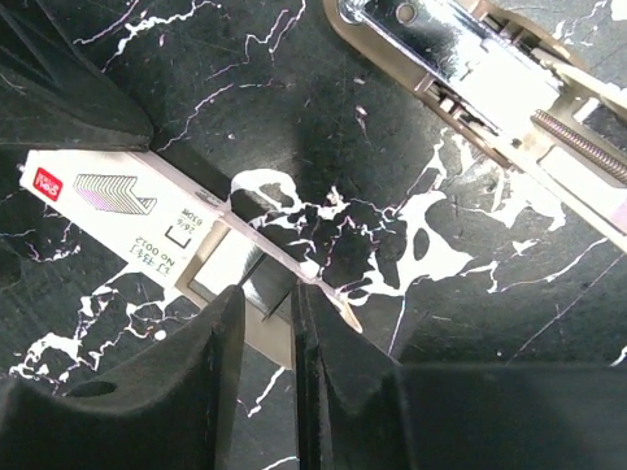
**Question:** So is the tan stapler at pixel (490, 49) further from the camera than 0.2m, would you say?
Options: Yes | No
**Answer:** No

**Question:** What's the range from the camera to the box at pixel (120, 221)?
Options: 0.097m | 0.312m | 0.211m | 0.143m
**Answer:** 0.143m

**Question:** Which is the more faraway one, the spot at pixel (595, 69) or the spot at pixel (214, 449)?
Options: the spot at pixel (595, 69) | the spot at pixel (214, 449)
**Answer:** the spot at pixel (595, 69)

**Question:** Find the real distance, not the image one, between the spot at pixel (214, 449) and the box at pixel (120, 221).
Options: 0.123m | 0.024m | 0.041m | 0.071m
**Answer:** 0.071m

